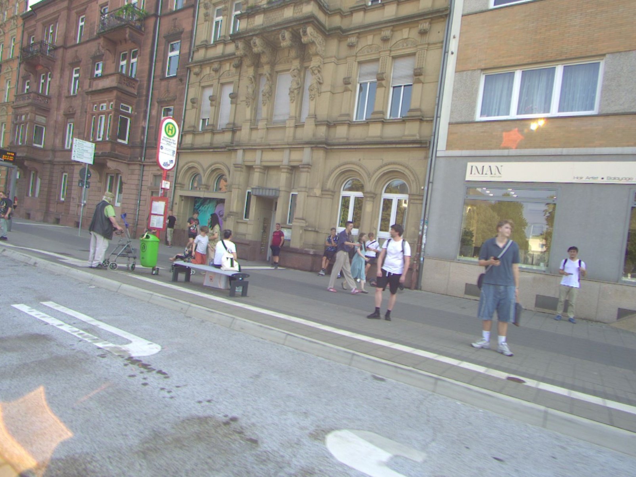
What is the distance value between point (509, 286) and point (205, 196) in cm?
1628

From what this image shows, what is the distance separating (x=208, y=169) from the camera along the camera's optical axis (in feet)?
63.5

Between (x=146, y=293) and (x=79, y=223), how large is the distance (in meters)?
23.2

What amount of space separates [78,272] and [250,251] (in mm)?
8909

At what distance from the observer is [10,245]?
1263cm

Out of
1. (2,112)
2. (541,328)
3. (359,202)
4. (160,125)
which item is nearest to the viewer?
(541,328)

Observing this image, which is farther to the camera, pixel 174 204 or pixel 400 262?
pixel 174 204

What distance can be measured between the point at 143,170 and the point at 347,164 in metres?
13.2

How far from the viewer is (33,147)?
28.5 m

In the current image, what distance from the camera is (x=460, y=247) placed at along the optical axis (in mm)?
12651

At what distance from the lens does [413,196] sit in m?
13.3

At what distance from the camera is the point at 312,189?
50.4 feet

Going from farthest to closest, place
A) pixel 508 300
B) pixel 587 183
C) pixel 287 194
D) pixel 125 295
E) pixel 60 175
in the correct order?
pixel 60 175 > pixel 287 194 > pixel 587 183 > pixel 125 295 > pixel 508 300

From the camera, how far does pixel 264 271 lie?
1345 centimetres

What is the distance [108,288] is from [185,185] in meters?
13.8

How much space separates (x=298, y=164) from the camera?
1584 cm

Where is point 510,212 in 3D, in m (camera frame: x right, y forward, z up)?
(8.35, 16.79, 1.10)

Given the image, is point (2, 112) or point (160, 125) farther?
point (2, 112)

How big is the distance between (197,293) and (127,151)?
18.3 metres

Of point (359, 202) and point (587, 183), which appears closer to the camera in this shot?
point (587, 183)

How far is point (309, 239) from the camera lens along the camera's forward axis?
15.3 meters

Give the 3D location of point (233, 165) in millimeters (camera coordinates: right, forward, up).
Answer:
(-3820, 17974, 3174)

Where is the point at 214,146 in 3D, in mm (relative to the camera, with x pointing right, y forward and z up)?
(-4981, 19257, 4274)
